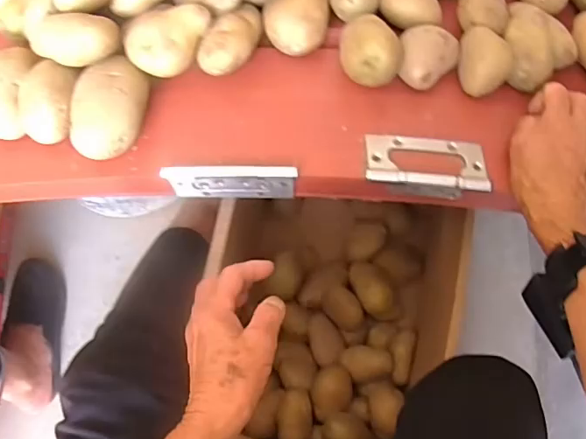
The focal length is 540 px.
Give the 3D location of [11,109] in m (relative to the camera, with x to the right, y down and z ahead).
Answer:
(-0.229, -0.104, 0.406)

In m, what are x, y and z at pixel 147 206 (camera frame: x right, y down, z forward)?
(-0.225, -0.024, 0.826)

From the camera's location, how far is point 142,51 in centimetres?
41.0

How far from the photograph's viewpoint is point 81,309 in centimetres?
80.7

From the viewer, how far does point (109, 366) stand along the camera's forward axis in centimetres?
45.8

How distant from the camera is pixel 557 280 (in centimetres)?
35.3

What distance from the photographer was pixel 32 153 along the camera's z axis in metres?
0.423

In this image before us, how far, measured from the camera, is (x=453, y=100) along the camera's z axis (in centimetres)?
45.0

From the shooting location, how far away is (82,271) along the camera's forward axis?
0.819 meters

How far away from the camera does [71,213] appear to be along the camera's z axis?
84.0 centimetres

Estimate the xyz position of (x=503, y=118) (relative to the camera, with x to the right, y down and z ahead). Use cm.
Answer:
(18.6, -9.7, 44.9)

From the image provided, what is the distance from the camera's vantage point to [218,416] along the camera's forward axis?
325 mm
